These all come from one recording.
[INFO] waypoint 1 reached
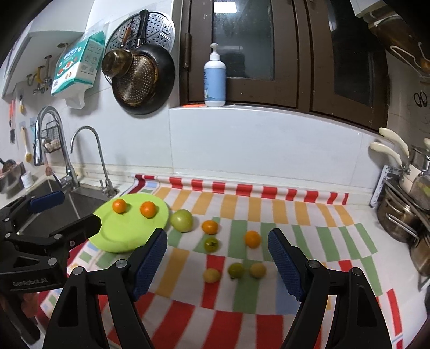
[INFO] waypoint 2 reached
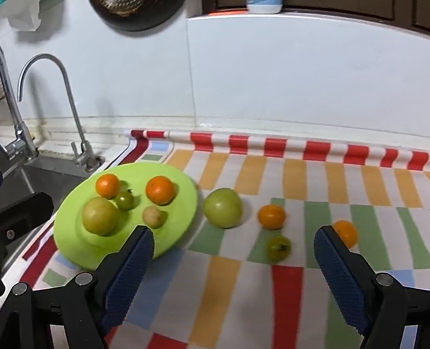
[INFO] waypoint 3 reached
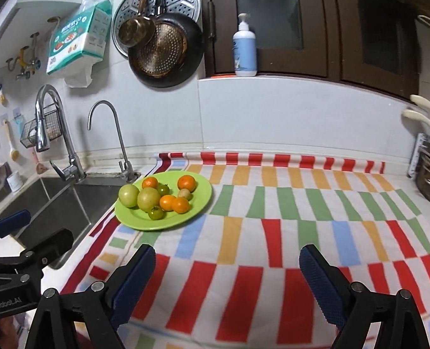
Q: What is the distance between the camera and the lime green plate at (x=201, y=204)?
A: 37.1 cm
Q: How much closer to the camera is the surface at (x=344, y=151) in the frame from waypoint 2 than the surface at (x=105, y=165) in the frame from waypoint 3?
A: 27.7 cm
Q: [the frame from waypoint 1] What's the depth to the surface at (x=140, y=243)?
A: 29.0 cm
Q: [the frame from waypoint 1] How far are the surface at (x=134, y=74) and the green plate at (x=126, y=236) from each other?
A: 42.2 cm
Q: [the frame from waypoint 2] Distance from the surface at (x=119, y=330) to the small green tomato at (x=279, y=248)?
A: 19.2 cm
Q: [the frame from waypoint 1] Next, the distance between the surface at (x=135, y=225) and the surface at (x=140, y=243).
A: 8.0 cm
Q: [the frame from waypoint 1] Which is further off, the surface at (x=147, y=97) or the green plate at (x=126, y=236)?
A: the surface at (x=147, y=97)
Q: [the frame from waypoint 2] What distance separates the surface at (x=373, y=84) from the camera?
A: 33.0 cm
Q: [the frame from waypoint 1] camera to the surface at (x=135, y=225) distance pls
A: 35.4 cm
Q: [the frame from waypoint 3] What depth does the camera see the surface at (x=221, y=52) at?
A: 49.6 cm
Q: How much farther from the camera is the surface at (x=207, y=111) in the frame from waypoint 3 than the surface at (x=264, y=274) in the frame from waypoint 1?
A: 28.2 cm
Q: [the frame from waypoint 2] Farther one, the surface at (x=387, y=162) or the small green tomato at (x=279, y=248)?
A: the surface at (x=387, y=162)
